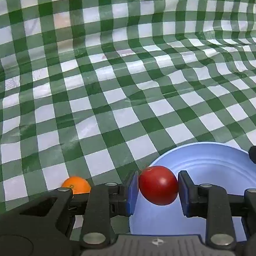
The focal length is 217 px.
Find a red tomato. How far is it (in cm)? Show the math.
Pixel: (158, 185)
Opposite edges: (158, 165), (158, 205)
Size in pixels = 205 - 165 = 40 px
Real size ≈ 2.9 cm
Depth = focal length · real size / size in pixels = 217 · 2.9 / 40 = 15.7 cm
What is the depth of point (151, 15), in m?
0.455
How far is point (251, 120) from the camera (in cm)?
36.4
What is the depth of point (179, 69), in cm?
42.7
